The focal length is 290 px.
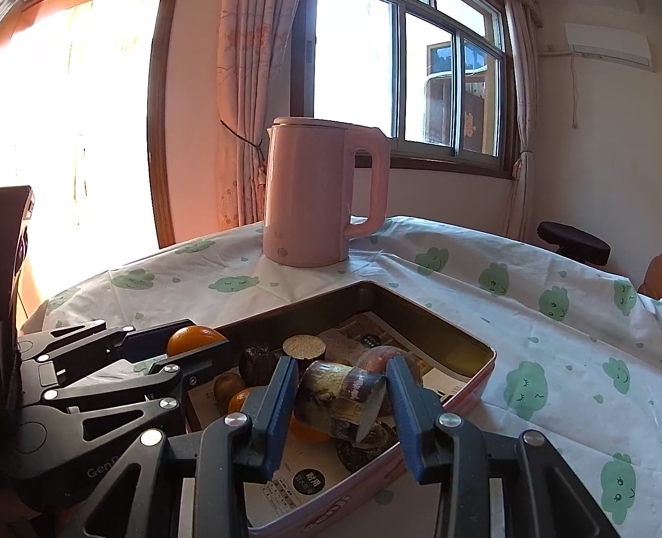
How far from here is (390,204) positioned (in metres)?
1.415

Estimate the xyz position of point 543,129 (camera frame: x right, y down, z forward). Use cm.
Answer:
(173.4, -120.2, 170.5)

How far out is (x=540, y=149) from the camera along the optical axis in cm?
178.9

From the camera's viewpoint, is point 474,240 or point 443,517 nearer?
point 443,517

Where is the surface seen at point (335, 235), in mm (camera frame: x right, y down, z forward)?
(6, -49, 423)

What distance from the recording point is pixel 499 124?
5.740ft

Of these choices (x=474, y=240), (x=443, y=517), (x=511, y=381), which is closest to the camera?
(x=443, y=517)

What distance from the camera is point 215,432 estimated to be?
0.213 feet

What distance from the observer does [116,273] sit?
0.334 metres

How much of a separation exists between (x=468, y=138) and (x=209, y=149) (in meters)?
1.671

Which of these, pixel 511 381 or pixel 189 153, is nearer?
pixel 511 381

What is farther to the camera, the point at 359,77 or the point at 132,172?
the point at 359,77

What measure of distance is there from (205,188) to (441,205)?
1.275 metres

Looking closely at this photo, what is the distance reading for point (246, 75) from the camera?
0.786 metres

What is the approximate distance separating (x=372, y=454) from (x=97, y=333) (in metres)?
0.175

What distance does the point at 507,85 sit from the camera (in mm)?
1614

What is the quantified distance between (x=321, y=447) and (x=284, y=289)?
22.2 centimetres

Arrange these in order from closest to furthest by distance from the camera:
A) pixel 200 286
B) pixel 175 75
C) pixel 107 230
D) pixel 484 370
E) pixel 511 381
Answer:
1. pixel 484 370
2. pixel 511 381
3. pixel 200 286
4. pixel 175 75
5. pixel 107 230

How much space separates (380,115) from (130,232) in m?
1.263

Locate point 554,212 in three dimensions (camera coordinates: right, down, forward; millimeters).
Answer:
(1830, -508, 1830)

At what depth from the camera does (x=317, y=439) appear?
0.490 feet

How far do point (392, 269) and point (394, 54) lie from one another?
55.73 inches

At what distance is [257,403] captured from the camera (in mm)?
82
